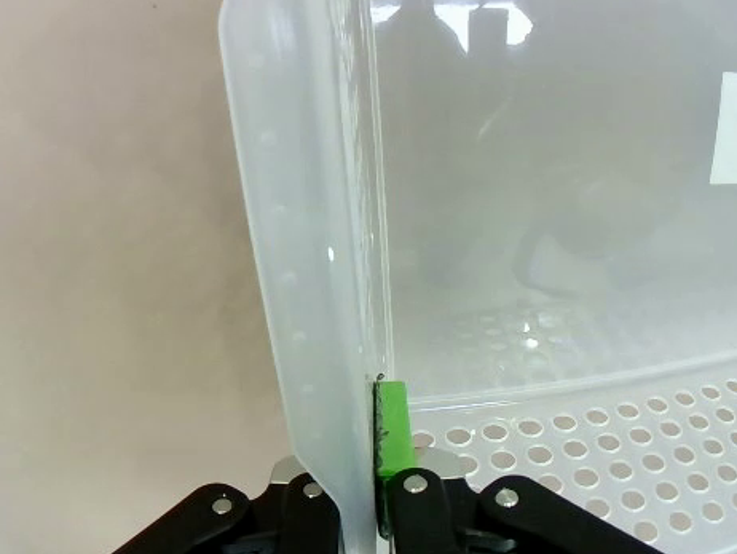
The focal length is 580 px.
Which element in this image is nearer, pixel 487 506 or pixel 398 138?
pixel 487 506

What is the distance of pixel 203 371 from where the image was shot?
199mm

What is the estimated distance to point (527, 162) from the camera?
0.165 metres

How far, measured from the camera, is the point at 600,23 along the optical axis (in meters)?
0.141

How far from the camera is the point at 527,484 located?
98mm

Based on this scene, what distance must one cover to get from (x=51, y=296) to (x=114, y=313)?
2.5cm

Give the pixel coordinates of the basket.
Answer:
[310,253]

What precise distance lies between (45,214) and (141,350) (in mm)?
59

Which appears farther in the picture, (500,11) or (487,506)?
(500,11)

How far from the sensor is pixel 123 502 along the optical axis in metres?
0.242

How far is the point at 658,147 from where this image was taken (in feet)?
0.528

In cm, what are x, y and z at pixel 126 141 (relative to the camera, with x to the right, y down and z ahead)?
(-7.2, -4.0, 15.8)

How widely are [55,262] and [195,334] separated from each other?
0.182ft

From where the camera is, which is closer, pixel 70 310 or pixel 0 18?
pixel 0 18

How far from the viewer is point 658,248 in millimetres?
180

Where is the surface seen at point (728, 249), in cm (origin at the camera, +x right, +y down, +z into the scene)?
(13.0, -0.8, 18.0)

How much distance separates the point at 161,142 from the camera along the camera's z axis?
15.8 centimetres

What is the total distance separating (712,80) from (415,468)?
142 millimetres
